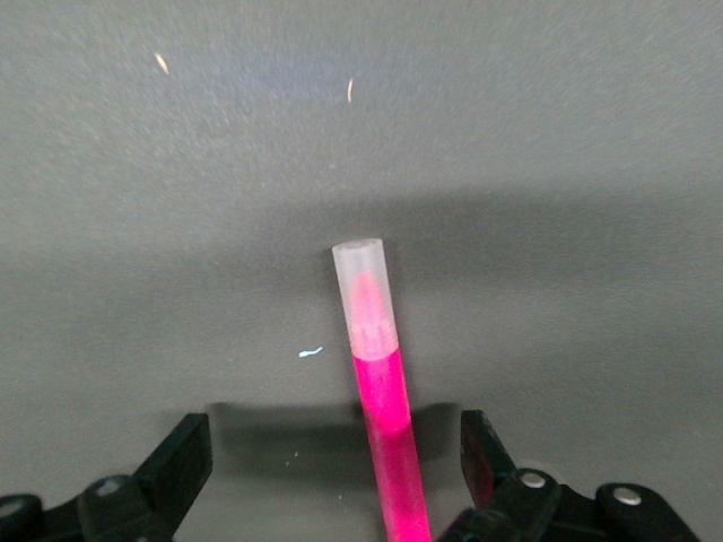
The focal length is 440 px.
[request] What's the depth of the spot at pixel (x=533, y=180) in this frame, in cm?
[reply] 13.4 centimetres.
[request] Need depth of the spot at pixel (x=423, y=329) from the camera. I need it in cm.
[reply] 14.5 centimetres.
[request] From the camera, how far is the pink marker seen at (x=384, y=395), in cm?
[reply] 13.9 centimetres.
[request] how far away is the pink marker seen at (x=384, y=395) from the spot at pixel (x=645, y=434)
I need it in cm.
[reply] 9.8 centimetres.
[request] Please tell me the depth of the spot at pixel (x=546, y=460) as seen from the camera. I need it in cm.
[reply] 15.8 centimetres.
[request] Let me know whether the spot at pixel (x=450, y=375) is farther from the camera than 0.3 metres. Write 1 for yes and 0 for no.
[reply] 0
